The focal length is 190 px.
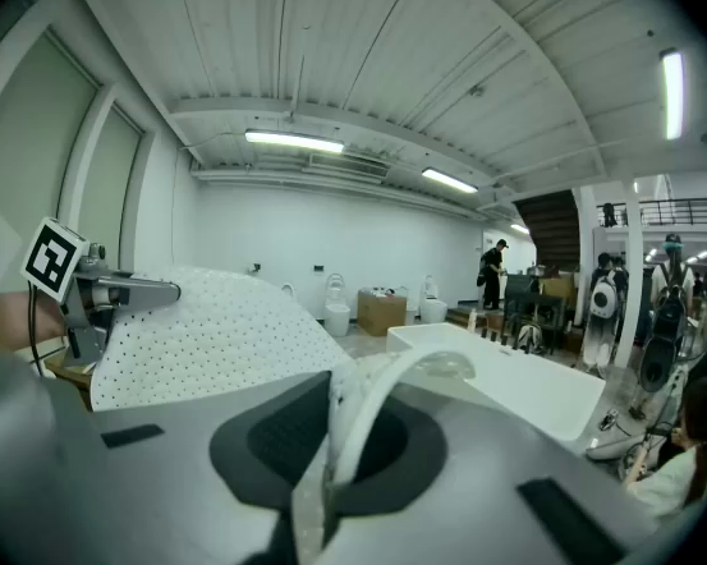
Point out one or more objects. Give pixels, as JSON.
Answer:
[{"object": "mat", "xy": [200, 336]}]

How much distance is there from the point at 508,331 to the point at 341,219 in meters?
3.879

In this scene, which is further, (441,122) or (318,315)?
(318,315)

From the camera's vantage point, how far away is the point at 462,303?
4.810m

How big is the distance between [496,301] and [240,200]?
19.399 feet

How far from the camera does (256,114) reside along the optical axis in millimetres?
1475

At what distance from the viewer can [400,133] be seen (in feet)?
6.509

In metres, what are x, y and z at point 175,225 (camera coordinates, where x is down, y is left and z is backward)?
(-0.792, 2.500, -2.008)

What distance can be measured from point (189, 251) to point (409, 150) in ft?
12.767

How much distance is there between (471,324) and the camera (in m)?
1.580

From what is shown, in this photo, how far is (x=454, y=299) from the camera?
15.442 feet

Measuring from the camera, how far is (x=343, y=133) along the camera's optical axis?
216.1 cm

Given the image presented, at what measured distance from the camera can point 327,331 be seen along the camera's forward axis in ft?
10.206

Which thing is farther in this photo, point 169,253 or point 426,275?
point 426,275

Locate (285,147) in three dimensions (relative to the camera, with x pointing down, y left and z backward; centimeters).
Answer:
(-206.1, 100.8, -243.3)

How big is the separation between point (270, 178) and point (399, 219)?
105.04 inches

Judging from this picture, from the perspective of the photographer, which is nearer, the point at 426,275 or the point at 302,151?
the point at 302,151

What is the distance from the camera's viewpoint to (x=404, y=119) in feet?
6.084
